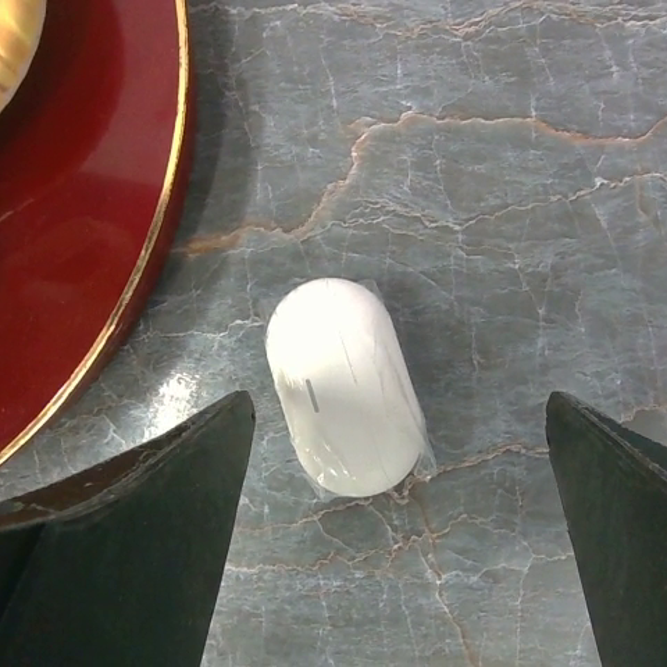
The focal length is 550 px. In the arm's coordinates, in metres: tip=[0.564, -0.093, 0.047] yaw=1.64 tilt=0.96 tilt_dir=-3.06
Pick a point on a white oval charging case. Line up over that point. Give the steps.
White oval charging case: pixel (345, 389)
Spot straight below the gripper: (400, 408)
Error right in the picture ≈ -0.017 m
Error up in the picture ≈ 0.006 m
Picture right, in the arm's axes = (cos(yaw), sin(yaw)) = (cos(1.64), sin(1.64)) = (-0.069, 0.998)
Picture up, in the arm's axes = (-sin(yaw), cos(yaw)) = (-0.998, -0.069)
Move = error right × picture right + error up × picture up = -0.017 × (-0.069, 0.998) + 0.006 × (-0.998, -0.069) = (-0.005, -0.017) m
New position = tip + move = (0.564, -0.093) + (-0.005, -0.017) = (0.559, -0.110) m
Length of the move = √((-0.005)² + (-0.017)²) = 0.018 m
Already lined up (within 0.02 m)? 0.018 < 0.02, so yes
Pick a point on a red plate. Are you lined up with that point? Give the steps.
Red plate: pixel (77, 177)
Spot straight below the gripper: (400, 408)
Error right in the picture ≈ -0.111 m
Error up in the picture ≈ 0.078 m
Picture right, in the arm's axes = (cos(yaw), sin(yaw)) = (cos(1.64), sin(1.64)) = (-0.069, 0.998)
Picture up, in the arm's axes = (-sin(yaw), cos(yaw)) = (-0.998, -0.069)
Move = error right × picture right + error up × picture up = -0.111 × (-0.069, 0.998) + 0.078 × (-0.998, -0.069) = (-0.070, -0.116) m
New position = tip + move = (0.564, -0.093) + (-0.070, -0.116) = (0.494, -0.209) m
Length of the move = √((-0.070)² + (-0.116)²) = 0.135 m
Lined up (within 0.02 m)? 0.135 ≥ 0.02, so no
